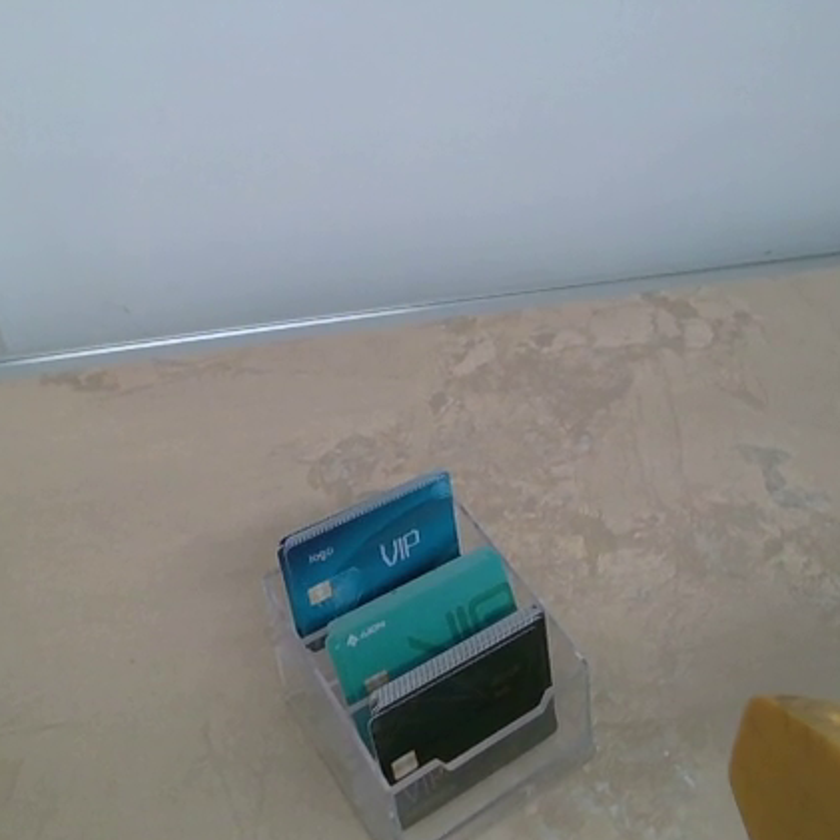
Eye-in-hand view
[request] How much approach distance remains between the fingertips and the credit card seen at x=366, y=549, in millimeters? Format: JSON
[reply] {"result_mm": 221}
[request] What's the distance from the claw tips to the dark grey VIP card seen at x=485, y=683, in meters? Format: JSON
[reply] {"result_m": 0.239}
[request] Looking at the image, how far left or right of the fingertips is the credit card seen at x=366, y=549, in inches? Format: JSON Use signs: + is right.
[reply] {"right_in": 0.5}
